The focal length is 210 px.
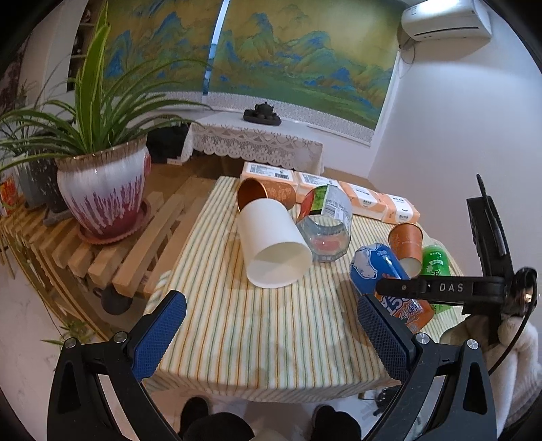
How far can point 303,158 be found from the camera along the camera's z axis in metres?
1.031

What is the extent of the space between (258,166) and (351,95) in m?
1.510

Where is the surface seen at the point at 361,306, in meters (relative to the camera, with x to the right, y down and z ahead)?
(0.049, 0.041, 0.103)

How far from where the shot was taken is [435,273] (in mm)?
253

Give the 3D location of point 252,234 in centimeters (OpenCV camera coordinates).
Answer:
(-2.1, 0.3, 22.2)

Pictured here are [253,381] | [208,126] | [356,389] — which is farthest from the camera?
[208,126]

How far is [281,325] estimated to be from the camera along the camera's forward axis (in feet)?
0.675

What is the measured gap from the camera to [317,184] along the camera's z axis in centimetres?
41.7

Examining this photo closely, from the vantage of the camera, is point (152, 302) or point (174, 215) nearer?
point (152, 302)

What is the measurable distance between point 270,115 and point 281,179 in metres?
0.973

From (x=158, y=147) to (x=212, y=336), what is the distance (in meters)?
1.347

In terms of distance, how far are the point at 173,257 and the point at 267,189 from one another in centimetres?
16.8

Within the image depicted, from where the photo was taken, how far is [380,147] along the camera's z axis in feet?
5.230

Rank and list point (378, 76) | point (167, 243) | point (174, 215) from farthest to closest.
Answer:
point (378, 76) → point (174, 215) → point (167, 243)

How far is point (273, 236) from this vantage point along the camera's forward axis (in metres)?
0.209

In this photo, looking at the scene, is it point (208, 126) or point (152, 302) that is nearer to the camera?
point (152, 302)

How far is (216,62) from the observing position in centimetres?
120.2

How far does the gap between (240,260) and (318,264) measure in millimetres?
111

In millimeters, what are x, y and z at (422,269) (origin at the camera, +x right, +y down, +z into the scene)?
(254, 65, 285)

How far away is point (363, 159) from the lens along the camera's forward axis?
1702 mm

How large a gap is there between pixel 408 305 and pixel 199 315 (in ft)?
0.698

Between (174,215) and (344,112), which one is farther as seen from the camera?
(344,112)

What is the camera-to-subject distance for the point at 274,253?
22.3cm
